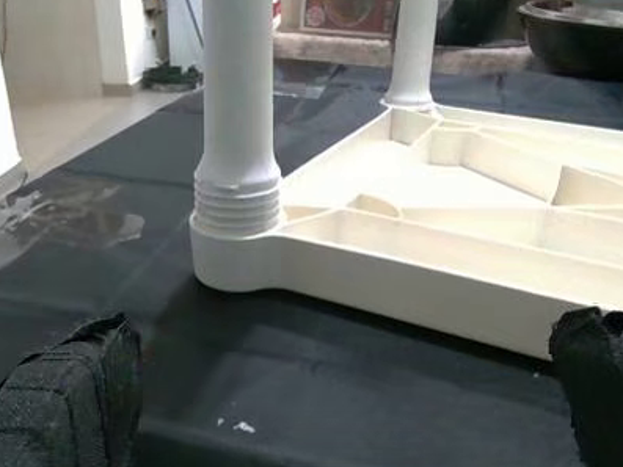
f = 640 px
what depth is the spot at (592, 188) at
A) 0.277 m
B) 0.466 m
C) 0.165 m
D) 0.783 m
B
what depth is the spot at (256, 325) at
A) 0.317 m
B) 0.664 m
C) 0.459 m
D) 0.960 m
A
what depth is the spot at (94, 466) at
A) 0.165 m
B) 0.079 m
B
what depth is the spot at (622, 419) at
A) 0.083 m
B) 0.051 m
A
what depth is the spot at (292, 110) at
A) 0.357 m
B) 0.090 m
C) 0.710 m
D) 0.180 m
C
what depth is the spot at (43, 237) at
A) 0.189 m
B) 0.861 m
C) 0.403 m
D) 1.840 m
C
